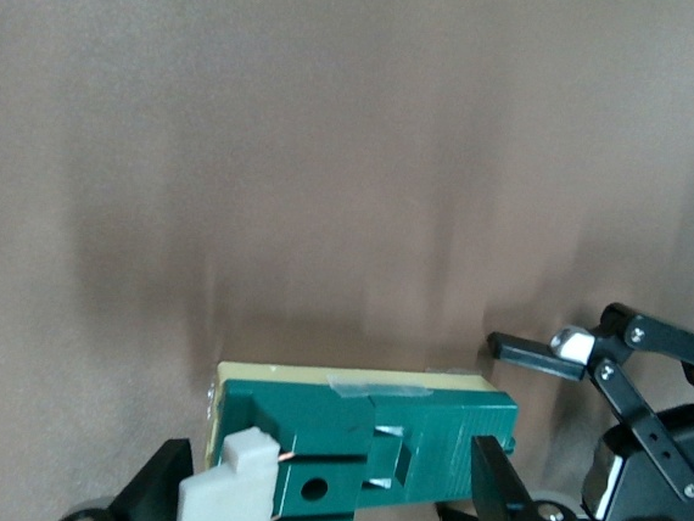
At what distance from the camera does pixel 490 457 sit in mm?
129

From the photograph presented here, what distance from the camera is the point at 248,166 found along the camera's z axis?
175 mm

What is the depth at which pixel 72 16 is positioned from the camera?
0.150 m

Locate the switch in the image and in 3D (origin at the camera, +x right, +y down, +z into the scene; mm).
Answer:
(387,448), at (15, 70, 171)

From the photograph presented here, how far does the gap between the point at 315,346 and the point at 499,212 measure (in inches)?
4.00

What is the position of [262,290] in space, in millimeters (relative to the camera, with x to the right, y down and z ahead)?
(-33, 12, 185)

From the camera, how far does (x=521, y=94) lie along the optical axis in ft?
0.668

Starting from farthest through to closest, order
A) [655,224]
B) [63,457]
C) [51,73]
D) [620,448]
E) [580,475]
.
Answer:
1. [580,475]
2. [655,224]
3. [620,448]
4. [63,457]
5. [51,73]

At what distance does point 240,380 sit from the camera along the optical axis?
6.38 inches

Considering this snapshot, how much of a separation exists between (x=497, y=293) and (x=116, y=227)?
16.3 centimetres

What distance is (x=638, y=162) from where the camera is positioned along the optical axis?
9.11 inches

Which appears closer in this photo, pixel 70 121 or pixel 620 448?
pixel 70 121

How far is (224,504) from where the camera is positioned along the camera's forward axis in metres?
0.134

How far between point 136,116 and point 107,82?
1.3 centimetres

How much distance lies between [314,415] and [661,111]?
0.223 metres

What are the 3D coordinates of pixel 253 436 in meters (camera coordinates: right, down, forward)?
(-0.028, 0.054, 0.143)

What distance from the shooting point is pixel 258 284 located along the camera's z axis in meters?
0.184

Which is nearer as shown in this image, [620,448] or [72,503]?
[72,503]
